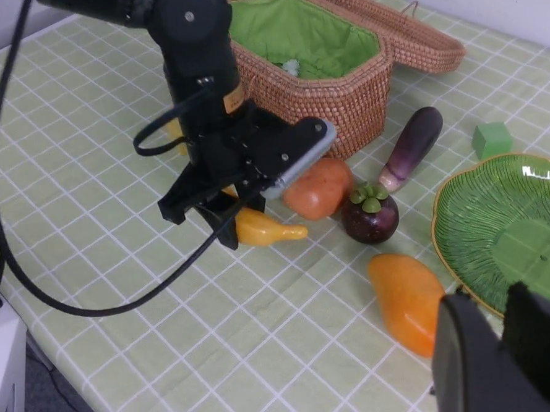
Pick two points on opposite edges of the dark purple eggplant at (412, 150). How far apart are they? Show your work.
True size ≈ 4.0 cm
Edges: (397, 140), (424, 158)
Size in pixels = sqrt((424 - 397)^2 + (158 - 140)^2) = 32 px
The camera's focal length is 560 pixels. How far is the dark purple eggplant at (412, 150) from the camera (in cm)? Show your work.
Distance from the camera = focal length * true size / size in pixels = 560 * 4.0 / 32 = 70.0 cm
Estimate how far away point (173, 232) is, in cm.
66.9
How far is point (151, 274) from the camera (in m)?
0.628
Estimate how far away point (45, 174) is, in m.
0.751
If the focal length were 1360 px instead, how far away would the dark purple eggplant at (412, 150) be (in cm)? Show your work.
Distance from the camera = focal length * true size / size in pixels = 1360 * 4.0 / 32 = 170.0 cm
